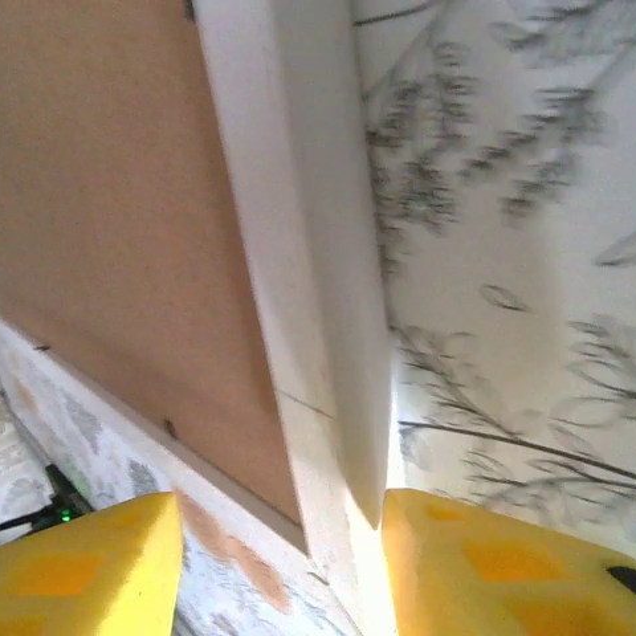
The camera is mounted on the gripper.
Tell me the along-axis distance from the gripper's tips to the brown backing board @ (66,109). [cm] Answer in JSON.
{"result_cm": 7.8}
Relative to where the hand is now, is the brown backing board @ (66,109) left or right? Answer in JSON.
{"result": "left"}
